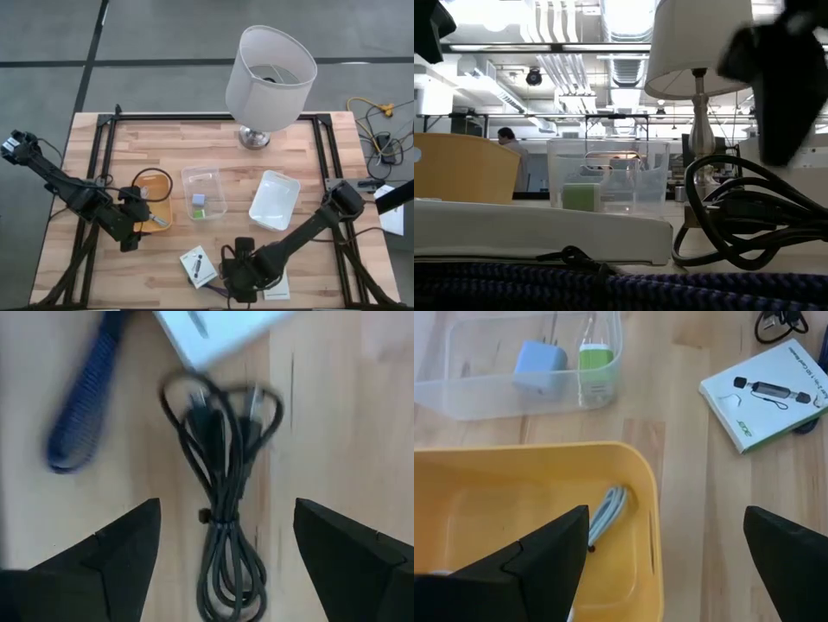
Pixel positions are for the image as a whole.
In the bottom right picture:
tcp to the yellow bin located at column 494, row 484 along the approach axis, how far 14.3cm
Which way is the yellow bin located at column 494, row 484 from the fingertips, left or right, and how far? 15.0cm left
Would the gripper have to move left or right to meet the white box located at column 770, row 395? right
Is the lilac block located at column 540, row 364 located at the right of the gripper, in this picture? no
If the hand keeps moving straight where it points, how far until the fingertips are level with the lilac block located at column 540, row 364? 18.9cm
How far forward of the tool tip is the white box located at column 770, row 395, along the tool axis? 19.3cm
